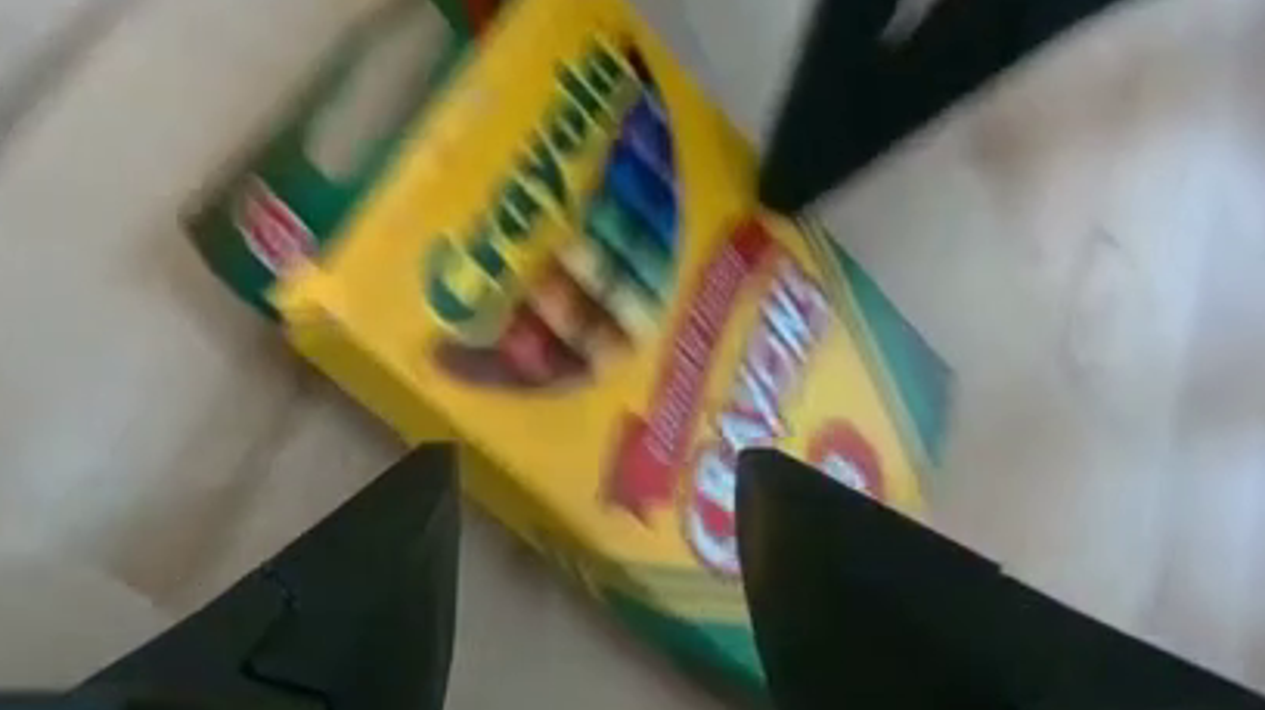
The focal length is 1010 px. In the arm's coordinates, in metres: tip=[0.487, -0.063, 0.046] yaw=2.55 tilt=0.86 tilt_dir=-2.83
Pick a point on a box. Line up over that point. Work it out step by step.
Box: at (578, 317)
Going straight down, the gripper lands at: (532, 495)
Gap right in the picture: about 0.006 m
Gap up in the picture: about 0.022 m
Picture right, in the arm's axes = (cos(yaw), sin(yaw)) = (cos(2.55), sin(2.55)) = (-0.830, 0.558)
Picture up, in the arm's axes = (-sin(yaw), cos(yaw)) = (-0.558, -0.830)
Move = gap right * picture right + gap up * picture up = 0.006 * (-0.830, 0.558) + 0.022 * (-0.558, -0.830) = (-0.017, -0.015) m
New position = tip + move = (0.487, -0.063) + (-0.017, -0.015) = (0.470, -0.078) m
Distance to move = sqrt((-0.017)^2 + (-0.015)^2) = 0.023 m
Lined up already (within 0.02 m)? 0.023 >= 0.02, so no
